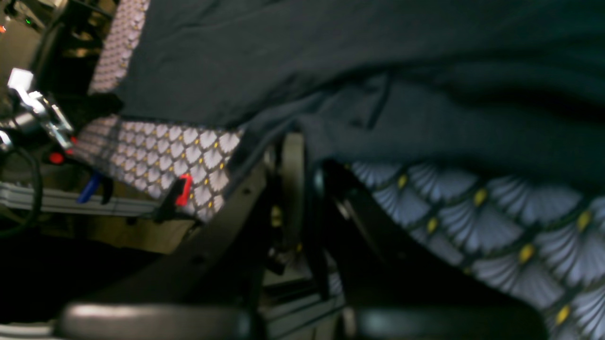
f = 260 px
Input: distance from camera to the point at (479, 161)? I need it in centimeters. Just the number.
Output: 13.5
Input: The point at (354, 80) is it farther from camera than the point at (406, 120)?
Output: Yes.
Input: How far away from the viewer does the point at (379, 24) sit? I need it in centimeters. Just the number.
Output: 18.4
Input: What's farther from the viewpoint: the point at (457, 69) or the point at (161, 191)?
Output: point at (161, 191)
